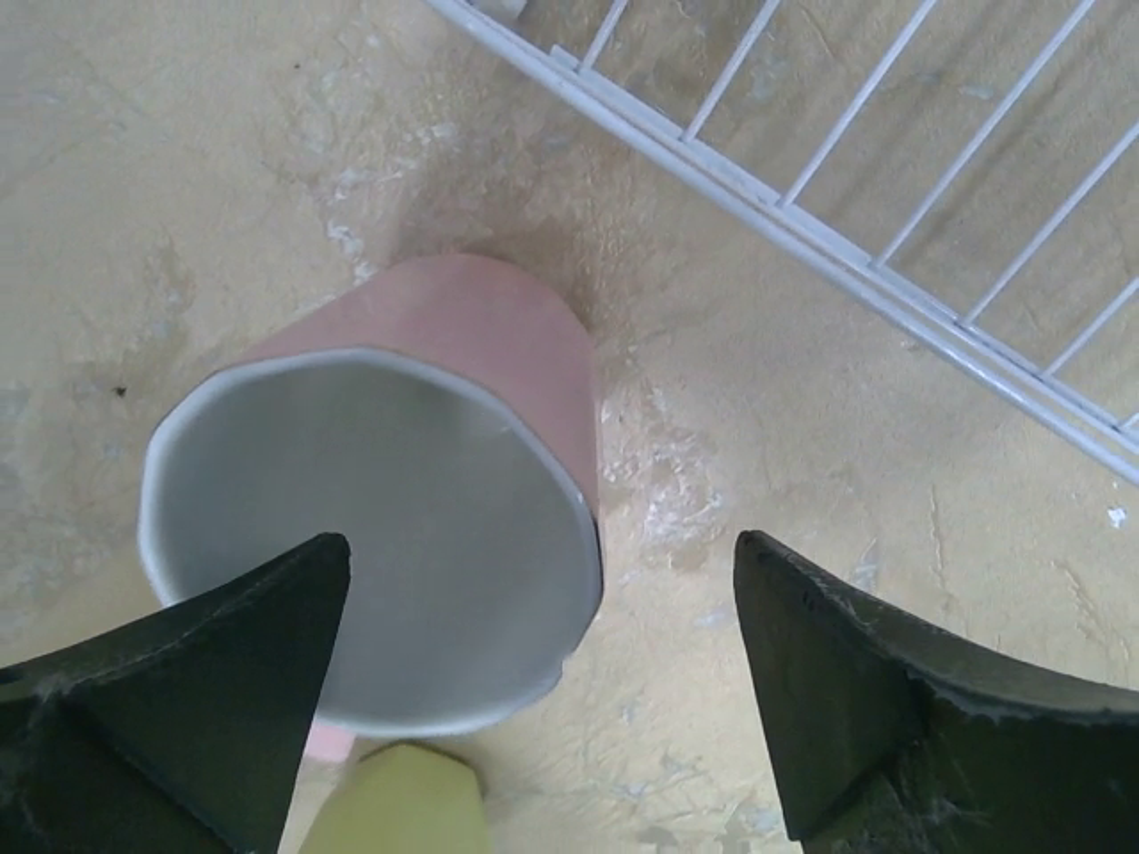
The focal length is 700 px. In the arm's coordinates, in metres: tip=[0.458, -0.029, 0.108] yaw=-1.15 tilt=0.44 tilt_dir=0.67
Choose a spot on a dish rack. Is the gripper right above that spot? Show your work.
Dish rack: at (1093, 408)
Where the gripper would land: (540, 549)
Error right in the picture ≈ 0.162 m
Error up in the picture ≈ 0.005 m
Picture right, in the arm's axes = (cos(yaw), sin(yaw)) = (cos(-1.15), sin(-1.15)) = (0.408, -0.913)
Picture up, in the arm's axes = (-sin(yaw), cos(yaw)) = (0.913, 0.408)
Move = error right × picture right + error up × picture up = 0.162 × (0.408, -0.913) + 0.005 × (0.913, 0.408) = (0.071, -0.146) m
Target = tip + move = (0.458, -0.029) + (0.071, -0.146) = (0.529, -0.175) m
Distance to move = √(0.071² + (-0.146)²) = 0.162 m
Lined up (within 0.02 m)? 0.162 ≥ 0.02, so no
